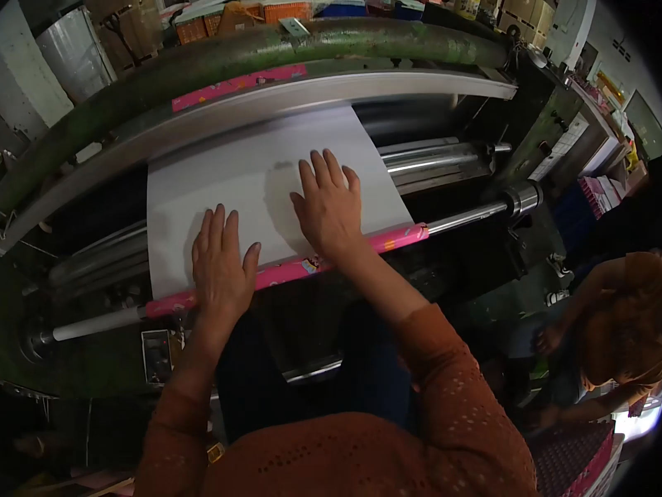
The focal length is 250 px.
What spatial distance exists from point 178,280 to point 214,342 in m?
0.146

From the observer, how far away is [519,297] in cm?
117.9

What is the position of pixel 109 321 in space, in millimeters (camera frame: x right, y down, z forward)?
(-363, 121, 288)

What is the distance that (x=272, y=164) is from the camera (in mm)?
437

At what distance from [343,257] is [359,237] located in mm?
39

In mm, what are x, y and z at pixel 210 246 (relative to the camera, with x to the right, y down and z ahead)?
(-158, -4, 308)

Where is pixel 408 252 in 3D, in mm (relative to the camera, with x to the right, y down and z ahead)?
(263, 12, 833)

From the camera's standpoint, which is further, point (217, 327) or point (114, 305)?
point (114, 305)

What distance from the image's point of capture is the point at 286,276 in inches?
13.98

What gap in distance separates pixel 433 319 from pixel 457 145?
41.6 cm

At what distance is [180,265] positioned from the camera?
36.8cm

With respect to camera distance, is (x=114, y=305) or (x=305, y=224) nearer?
(x=305, y=224)

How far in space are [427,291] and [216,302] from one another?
78.4cm

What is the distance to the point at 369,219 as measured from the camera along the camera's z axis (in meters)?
0.424

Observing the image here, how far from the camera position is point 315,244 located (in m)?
0.337

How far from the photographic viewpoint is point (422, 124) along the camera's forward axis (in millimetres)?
553

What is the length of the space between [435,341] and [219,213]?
33.6cm

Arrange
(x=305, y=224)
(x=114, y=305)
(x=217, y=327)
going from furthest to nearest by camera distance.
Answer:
(x=114, y=305) > (x=305, y=224) > (x=217, y=327)

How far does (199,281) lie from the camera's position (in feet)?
0.990

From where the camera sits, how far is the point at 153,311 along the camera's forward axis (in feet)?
1.052

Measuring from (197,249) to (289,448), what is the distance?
0.281 metres

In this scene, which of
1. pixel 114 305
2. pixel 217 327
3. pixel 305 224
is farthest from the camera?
pixel 114 305
